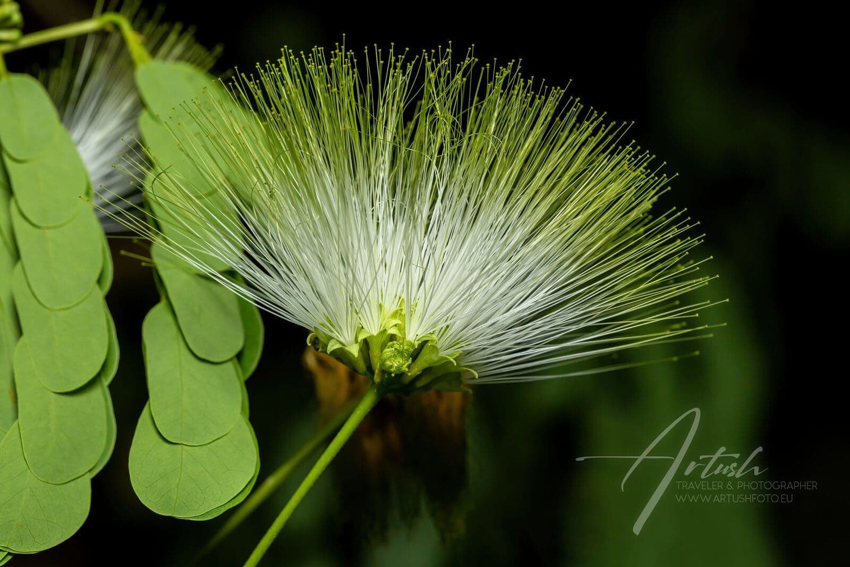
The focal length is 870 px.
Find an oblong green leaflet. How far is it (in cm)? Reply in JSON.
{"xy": [59, 423], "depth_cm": 8.7}
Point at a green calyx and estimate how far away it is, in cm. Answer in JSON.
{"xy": [397, 358], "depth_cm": 8.3}
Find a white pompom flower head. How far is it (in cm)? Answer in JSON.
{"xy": [431, 217], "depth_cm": 9.2}
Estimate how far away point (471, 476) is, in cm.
10.6
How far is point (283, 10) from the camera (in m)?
0.127
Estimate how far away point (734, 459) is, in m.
0.113
